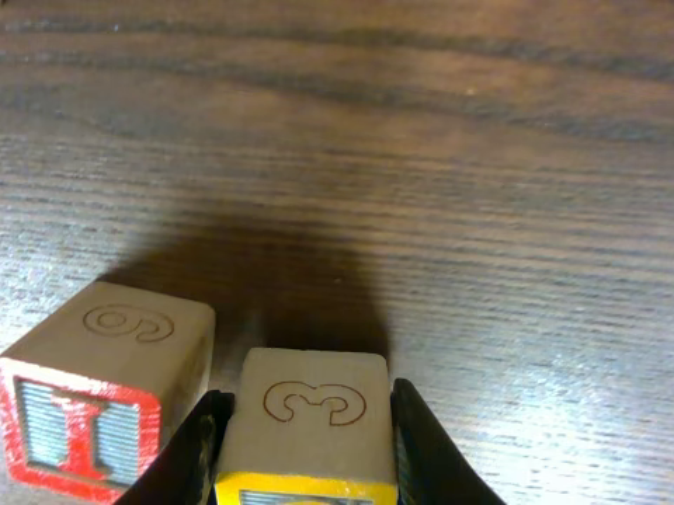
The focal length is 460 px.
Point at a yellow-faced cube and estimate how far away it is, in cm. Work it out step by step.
Position in the image: (308, 453)
Edges: (228, 426), (391, 426)
Span in pixels = 391 - 228 = 163 px
Real span: about 2.9 cm
Distance from the camera = focal length * real span / span in pixels = 460 * 2.9 / 163 = 8.2 cm
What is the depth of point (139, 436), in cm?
8.0
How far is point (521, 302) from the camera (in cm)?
9.1
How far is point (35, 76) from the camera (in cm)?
8.8
